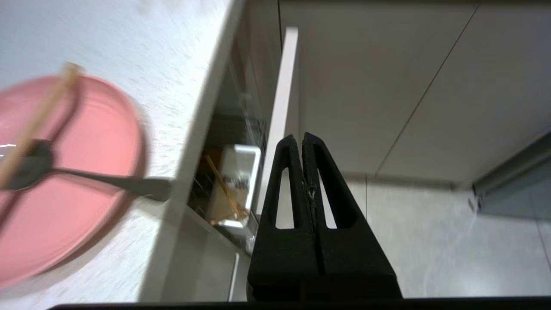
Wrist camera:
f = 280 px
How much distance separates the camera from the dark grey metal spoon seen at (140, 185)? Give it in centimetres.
Approx. 23.9 cm.
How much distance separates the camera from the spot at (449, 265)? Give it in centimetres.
Approx. 97.2 cm.
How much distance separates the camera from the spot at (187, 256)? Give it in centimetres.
Approx. 38.3 cm.
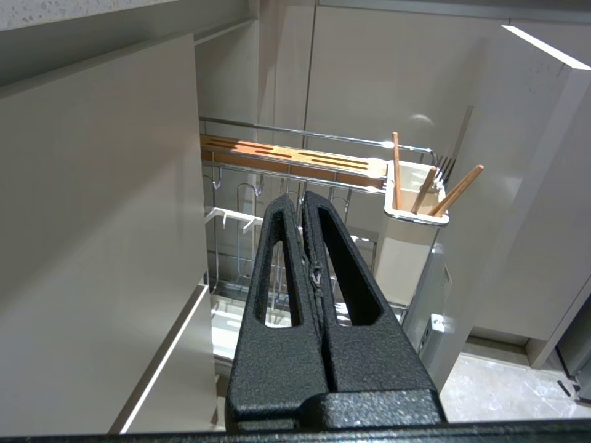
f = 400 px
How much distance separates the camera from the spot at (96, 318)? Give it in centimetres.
Approx. 32.2 cm.
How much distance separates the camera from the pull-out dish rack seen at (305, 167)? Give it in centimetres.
Approx. 61.6 cm.
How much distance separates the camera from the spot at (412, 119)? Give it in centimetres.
Approx. 76.9 cm.
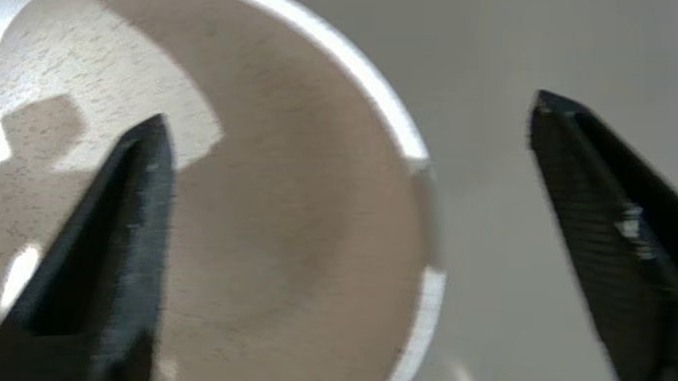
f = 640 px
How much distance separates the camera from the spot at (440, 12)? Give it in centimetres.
Approx. 24.0 cm.
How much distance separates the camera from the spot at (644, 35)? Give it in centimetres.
Approx. 21.6 cm.
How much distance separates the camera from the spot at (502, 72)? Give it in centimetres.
Approx. 24.0 cm.
